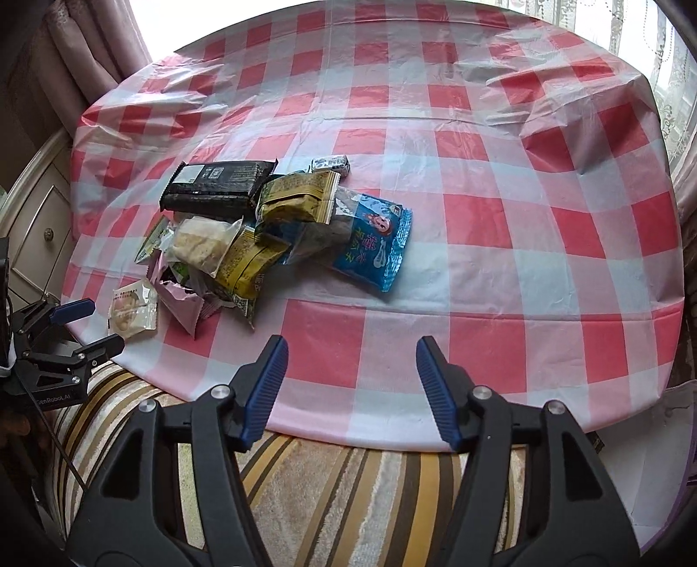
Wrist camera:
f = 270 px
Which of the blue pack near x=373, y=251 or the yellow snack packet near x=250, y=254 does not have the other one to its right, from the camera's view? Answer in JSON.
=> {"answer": "the blue pack"}
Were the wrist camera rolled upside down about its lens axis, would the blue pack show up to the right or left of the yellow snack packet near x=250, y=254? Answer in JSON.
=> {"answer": "left"}
